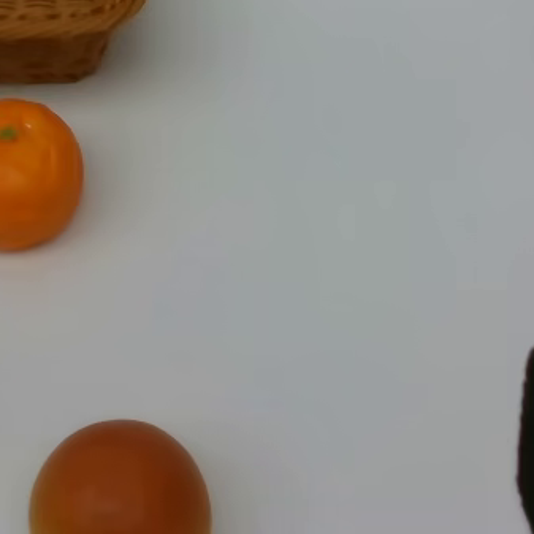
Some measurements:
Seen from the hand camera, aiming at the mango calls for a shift down.
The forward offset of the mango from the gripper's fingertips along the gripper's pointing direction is sixteen centimetres.
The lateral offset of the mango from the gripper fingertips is one centimetre to the left.
